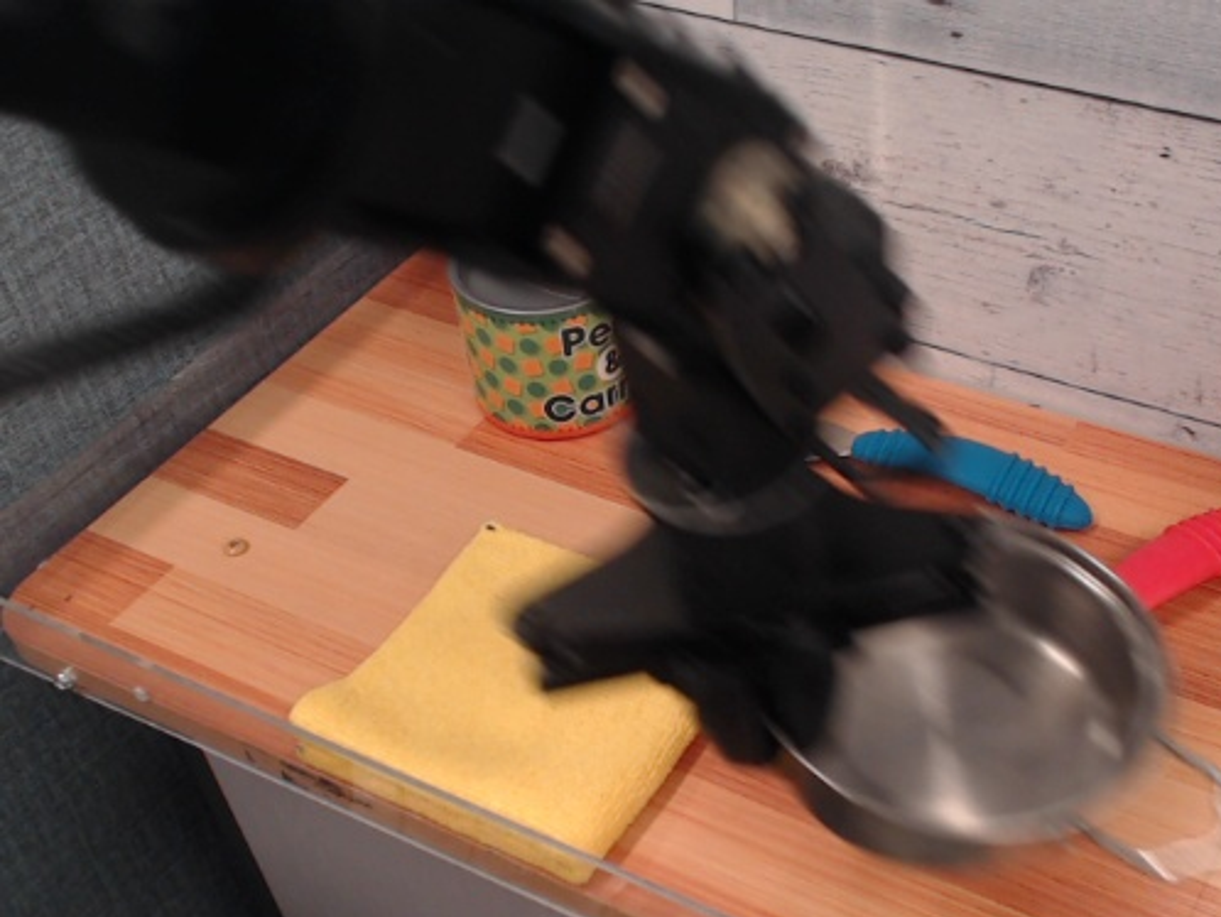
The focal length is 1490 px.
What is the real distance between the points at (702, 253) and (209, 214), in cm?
7.7
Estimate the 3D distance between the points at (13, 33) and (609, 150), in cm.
7.6
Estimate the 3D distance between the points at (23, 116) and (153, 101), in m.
0.013
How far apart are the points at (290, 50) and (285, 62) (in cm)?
0.1
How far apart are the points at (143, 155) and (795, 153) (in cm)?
10.3
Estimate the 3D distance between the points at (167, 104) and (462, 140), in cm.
4.2
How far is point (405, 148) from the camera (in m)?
0.172
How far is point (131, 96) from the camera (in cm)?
13.9
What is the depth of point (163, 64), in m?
0.140
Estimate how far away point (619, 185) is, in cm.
19.4
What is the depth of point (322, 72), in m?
0.146
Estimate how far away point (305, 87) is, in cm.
14.5
